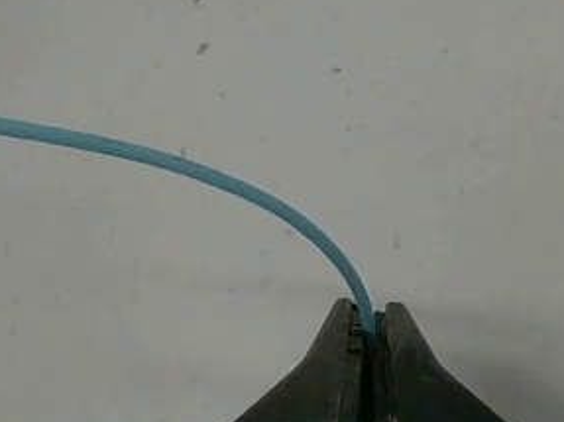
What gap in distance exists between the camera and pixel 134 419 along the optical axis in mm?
294

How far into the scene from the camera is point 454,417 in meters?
0.087

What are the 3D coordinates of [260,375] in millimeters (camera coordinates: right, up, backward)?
(-8, -57, -269)

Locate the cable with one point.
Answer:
(95, 140)

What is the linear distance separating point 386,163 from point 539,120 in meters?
0.055

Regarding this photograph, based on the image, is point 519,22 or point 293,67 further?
point 293,67

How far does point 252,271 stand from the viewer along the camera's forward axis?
0.932 feet

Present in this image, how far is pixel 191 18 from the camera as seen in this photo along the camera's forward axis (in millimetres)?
342

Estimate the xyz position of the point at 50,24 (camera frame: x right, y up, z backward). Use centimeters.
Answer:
(-11.5, 9.2, -39.6)

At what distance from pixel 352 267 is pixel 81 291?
0.418 feet

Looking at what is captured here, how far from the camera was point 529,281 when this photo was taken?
226mm

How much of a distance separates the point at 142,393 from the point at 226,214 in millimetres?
73

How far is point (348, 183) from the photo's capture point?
10.70 inches

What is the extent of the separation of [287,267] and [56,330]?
0.113 m

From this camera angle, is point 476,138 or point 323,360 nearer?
point 323,360

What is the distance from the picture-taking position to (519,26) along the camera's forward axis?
0.252 meters

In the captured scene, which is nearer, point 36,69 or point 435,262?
point 435,262

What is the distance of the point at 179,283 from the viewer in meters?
0.301
